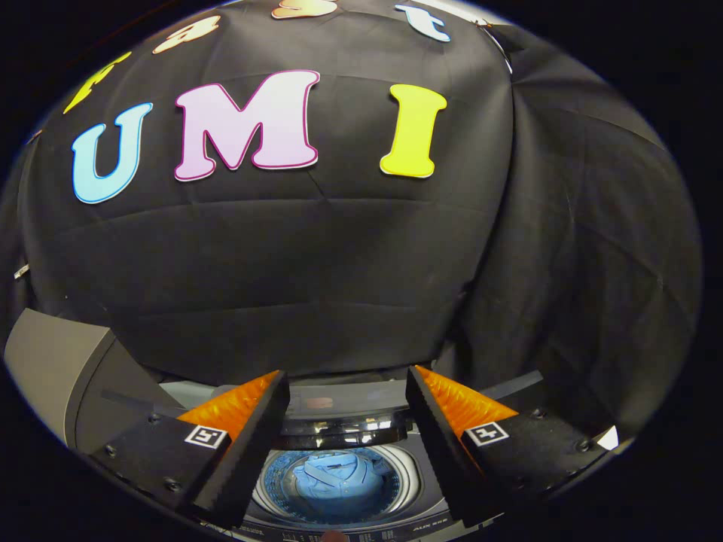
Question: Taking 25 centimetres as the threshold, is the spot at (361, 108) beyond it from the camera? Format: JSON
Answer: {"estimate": true}

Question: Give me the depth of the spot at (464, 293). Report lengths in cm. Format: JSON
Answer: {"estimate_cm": 81.8}

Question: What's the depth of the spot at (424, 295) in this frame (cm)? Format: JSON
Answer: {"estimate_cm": 77.8}

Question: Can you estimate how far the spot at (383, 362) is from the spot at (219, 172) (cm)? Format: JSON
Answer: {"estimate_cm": 91.4}

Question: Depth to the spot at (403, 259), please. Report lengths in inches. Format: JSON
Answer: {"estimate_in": 27.2}

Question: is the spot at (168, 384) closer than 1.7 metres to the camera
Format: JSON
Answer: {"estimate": true}

